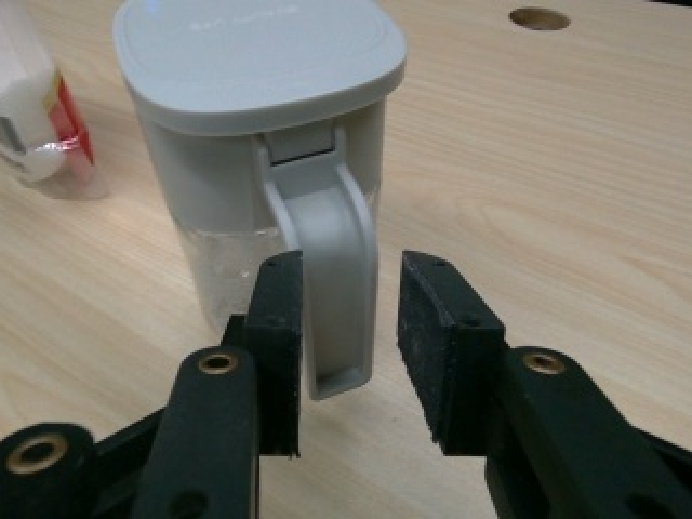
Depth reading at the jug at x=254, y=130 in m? 0.111 m
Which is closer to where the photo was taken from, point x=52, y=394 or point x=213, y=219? point x=213, y=219
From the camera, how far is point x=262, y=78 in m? 0.114 m
